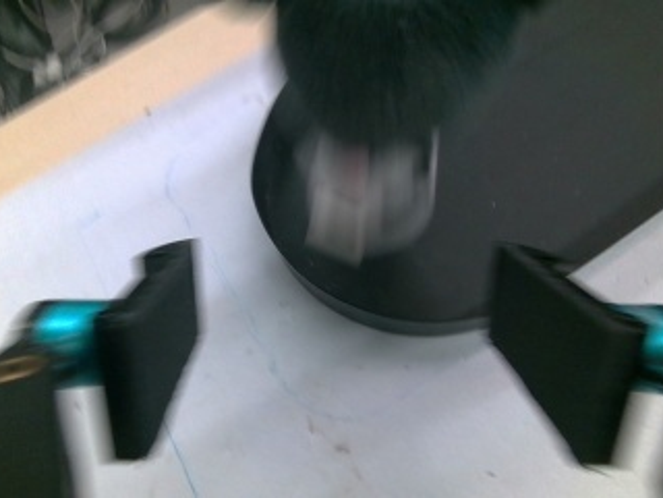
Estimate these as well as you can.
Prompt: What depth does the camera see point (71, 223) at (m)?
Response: 0.227 m or so.

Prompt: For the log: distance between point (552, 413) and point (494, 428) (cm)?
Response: That's roughly 10.2 cm.

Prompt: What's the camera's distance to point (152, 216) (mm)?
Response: It's 224 mm away.

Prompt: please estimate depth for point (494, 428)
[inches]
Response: Looks like 6.9 in.

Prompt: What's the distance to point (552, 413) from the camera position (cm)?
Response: 8.4 cm, roughly.

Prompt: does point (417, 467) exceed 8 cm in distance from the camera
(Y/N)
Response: Y

